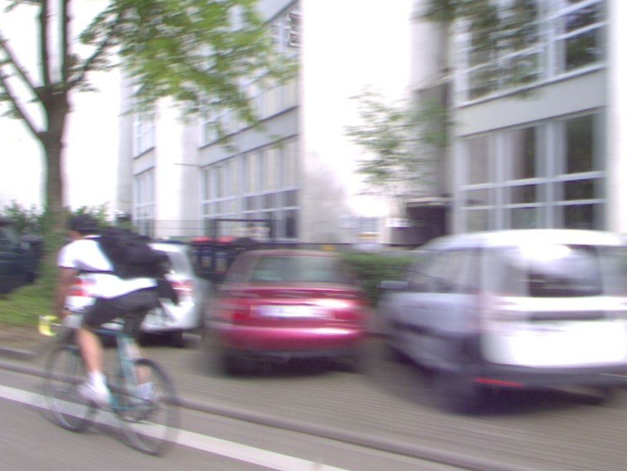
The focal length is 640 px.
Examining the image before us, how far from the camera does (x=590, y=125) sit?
49.9ft

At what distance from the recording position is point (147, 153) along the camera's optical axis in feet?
96.4

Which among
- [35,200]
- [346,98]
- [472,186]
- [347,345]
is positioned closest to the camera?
[347,345]

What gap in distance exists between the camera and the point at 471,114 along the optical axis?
1706 cm

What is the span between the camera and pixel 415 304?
23.4ft

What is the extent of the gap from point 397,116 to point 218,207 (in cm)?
1395

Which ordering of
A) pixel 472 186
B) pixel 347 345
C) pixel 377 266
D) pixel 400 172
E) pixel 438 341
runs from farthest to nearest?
pixel 472 186
pixel 400 172
pixel 377 266
pixel 347 345
pixel 438 341

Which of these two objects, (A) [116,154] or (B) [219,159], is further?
(A) [116,154]

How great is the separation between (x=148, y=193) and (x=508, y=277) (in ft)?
101

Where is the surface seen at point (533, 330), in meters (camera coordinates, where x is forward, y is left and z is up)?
(5.10, -1.83, -0.76)

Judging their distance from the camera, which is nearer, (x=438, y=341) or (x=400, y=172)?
(x=438, y=341)

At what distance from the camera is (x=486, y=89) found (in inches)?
365

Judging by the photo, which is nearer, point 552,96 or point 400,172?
point 552,96

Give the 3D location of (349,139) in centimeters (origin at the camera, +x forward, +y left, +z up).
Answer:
(1839, -108, 264)

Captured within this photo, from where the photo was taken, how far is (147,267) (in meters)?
4.62

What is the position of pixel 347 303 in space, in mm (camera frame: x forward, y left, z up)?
(6971, -385, -714)

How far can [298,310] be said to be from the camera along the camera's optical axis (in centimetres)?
686

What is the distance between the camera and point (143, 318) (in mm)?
4664

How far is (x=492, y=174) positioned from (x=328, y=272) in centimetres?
1088

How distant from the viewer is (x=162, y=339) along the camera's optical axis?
4.92m

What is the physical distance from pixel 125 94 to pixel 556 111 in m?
24.8

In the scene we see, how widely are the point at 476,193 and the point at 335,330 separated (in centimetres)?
1203

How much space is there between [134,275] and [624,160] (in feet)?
36.9
